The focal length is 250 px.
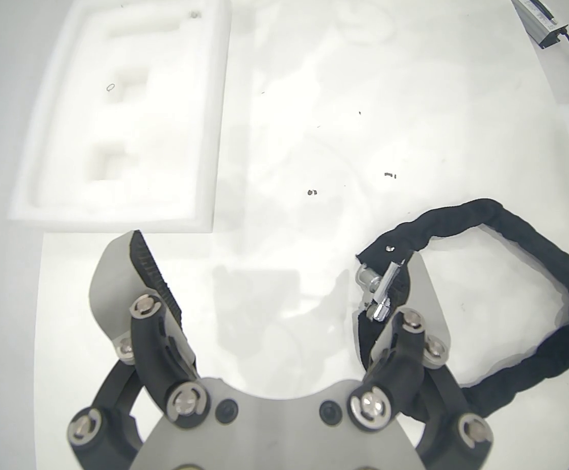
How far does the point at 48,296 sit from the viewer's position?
0.799 feet

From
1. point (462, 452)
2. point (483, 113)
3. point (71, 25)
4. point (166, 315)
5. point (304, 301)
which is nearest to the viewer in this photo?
point (462, 452)

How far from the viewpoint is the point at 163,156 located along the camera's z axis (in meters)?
0.230

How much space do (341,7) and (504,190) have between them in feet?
0.953

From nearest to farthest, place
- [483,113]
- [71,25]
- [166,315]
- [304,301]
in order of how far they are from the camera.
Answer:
[166,315], [304,301], [483,113], [71,25]

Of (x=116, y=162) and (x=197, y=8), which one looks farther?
(x=197, y=8)

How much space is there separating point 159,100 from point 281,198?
161mm

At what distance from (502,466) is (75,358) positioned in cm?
41.4

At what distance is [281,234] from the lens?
0.243 meters

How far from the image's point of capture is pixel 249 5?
1.014 ft

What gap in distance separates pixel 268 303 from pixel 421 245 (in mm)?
150

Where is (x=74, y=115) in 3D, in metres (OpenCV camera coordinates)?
(-0.229, -0.130, 0.250)

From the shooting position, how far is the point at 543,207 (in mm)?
232

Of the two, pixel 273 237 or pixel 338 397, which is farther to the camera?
pixel 273 237

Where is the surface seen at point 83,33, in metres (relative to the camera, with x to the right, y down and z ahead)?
(-0.249, -0.250, 0.276)

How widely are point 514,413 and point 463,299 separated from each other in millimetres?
108

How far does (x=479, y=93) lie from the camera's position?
0.861ft

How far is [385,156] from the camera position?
0.253 meters

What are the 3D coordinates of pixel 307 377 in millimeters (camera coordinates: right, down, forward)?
(21, 127, 213)

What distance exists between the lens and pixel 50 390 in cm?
22.2

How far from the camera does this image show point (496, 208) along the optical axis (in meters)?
0.216

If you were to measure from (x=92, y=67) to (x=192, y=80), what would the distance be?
0.134 m
